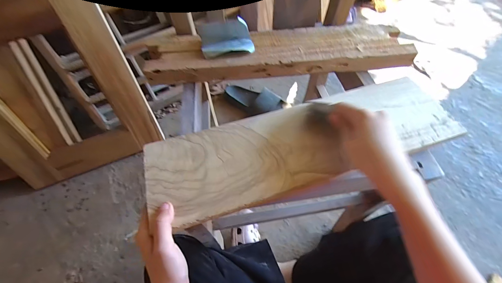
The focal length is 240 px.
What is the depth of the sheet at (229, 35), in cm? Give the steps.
Edges: (201, 43), (249, 34)
Real span ~ 8.6 cm
Span in pixels = sqrt((249 - 201)**2 + (43 - 34)**2) = 49 px
Distance = focal length * real span / span in pixels = 240 * 8.6 / 49 = 42.1 cm
